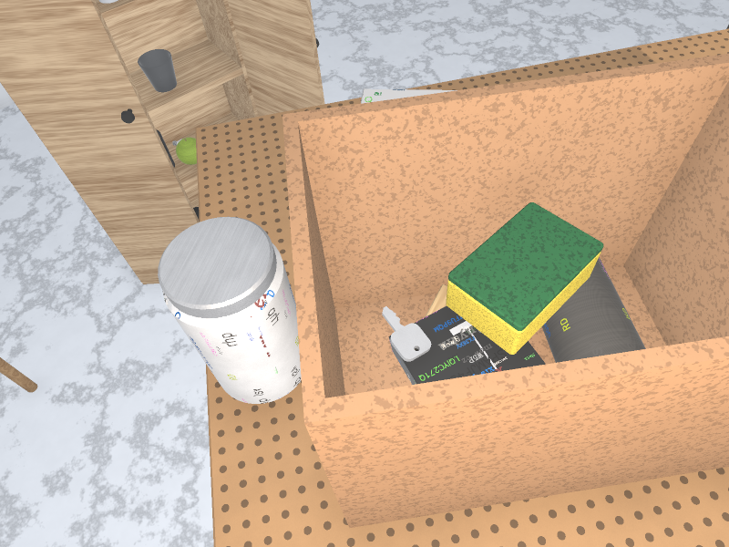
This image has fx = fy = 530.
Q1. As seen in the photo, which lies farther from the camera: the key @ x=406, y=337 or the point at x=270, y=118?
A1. The point at x=270, y=118 is the farther one.

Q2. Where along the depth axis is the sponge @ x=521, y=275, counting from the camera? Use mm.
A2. Close to 338 millimetres.

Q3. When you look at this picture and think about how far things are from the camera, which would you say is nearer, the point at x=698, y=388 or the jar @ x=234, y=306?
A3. Pretty sure it's the point at x=698, y=388.

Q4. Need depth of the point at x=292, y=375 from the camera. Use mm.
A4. 436 millimetres from the camera.

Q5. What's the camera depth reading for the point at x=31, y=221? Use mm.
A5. The depth is 1848 millimetres.

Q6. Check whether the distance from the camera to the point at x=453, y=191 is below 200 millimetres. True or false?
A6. false

